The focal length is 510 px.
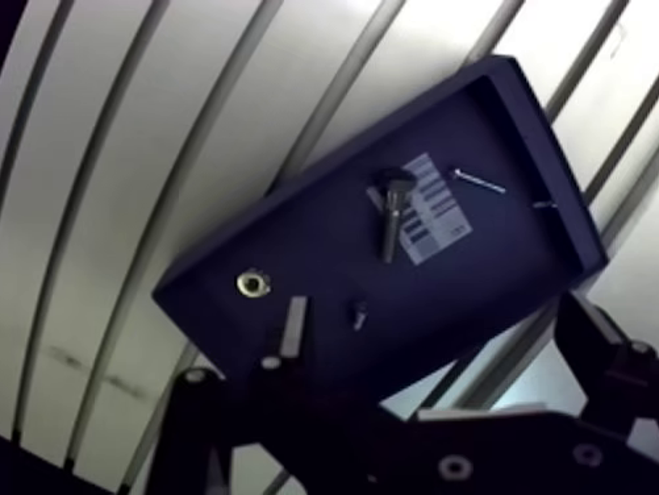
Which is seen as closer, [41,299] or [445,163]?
[445,163]

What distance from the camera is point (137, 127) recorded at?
0.797 ft

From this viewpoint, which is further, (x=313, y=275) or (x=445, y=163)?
(x=313, y=275)

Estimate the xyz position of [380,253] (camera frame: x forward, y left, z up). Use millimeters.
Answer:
(259, -26, -3)

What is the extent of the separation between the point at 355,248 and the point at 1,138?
21.3 cm

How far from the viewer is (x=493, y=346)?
0.978ft

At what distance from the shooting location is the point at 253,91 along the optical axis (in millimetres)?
237

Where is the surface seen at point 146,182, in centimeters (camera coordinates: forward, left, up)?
(25.5, 9.7, 3.5)

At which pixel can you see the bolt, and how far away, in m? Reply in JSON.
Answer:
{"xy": [388, 227], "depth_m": 0.250}

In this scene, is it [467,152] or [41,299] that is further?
[41,299]

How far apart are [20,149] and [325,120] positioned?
175 millimetres

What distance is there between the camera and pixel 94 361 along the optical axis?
0.984 ft

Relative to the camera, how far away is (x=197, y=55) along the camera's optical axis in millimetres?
230

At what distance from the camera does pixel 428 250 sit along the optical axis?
265 mm

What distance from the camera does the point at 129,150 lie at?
0.248 metres

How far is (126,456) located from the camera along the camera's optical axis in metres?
0.334

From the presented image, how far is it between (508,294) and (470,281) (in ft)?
0.081

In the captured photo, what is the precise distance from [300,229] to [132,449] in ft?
0.713
